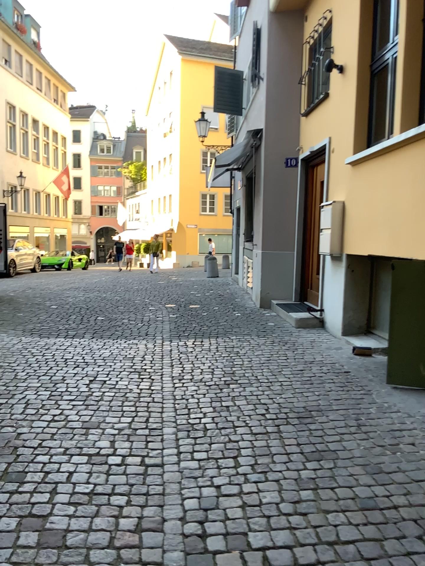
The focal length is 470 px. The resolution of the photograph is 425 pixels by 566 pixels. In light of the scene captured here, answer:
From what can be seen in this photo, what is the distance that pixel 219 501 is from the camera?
2248 mm

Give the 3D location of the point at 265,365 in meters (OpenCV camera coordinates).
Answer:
(0.53, 0.86, 4.61)

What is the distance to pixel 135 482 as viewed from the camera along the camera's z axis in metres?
2.41

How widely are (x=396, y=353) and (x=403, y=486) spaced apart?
1.65 m

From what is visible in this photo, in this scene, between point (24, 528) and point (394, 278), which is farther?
point (394, 278)

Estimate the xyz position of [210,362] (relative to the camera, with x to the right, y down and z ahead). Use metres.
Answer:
(-0.01, 0.86, 4.73)

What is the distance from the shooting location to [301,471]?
252 centimetres

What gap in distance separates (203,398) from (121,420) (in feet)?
2.42

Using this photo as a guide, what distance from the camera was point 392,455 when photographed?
2682 millimetres

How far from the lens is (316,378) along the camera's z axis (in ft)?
13.6

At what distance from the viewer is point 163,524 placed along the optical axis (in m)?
2.08

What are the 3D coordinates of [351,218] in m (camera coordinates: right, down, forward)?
(1.46, -0.60, 4.90)

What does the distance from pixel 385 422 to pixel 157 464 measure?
1.57m

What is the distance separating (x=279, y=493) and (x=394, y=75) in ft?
12.1

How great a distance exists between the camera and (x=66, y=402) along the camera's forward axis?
11.4ft

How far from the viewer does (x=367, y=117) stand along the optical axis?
4.58m

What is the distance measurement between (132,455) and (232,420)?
2.64 feet

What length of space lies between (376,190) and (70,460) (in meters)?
3.56

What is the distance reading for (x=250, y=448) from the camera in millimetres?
2799
